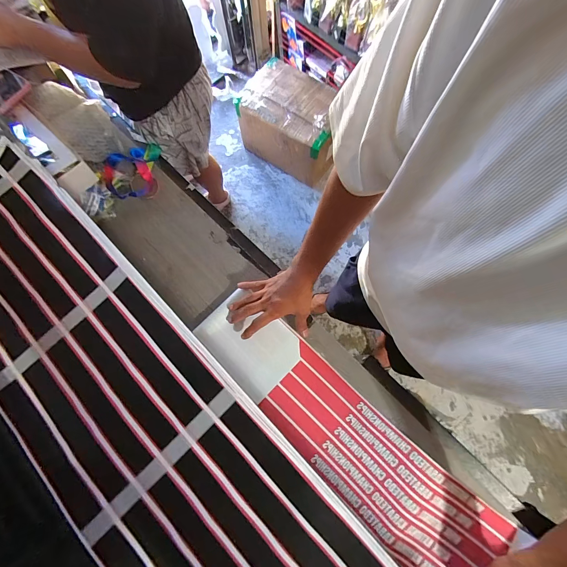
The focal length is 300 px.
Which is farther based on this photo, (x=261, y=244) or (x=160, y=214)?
(x=261, y=244)

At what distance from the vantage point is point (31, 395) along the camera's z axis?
34.9 centimetres

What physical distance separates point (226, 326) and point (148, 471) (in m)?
0.345

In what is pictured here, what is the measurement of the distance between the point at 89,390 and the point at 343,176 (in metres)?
0.427

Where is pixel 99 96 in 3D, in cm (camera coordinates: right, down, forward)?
(-55.7, -56.7, 90.1)

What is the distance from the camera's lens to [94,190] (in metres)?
0.681

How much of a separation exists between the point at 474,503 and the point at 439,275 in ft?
1.746

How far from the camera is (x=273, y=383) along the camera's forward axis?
63.1cm

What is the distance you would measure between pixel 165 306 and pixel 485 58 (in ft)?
1.233

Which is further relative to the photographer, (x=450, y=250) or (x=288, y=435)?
(x=288, y=435)

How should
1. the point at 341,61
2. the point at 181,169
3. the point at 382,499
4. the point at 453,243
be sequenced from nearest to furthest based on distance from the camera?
the point at 453,243, the point at 382,499, the point at 181,169, the point at 341,61

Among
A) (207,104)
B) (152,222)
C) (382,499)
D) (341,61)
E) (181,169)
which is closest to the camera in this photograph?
(382,499)

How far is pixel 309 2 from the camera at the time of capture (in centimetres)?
122.3

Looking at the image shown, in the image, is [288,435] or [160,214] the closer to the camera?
[288,435]

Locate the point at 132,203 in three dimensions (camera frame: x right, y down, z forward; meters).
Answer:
(-0.375, -0.198, 0.741)

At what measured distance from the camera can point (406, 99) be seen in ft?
0.860

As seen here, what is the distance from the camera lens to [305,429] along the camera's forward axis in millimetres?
607

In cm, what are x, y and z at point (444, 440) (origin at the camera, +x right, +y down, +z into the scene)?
(34.7, 33.8, 64.1)

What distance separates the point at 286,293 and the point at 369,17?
1215 mm

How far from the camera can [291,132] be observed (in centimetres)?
137.2

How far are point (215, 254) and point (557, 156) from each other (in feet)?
2.052

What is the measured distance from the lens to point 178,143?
3.108 ft

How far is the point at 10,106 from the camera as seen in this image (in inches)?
24.18
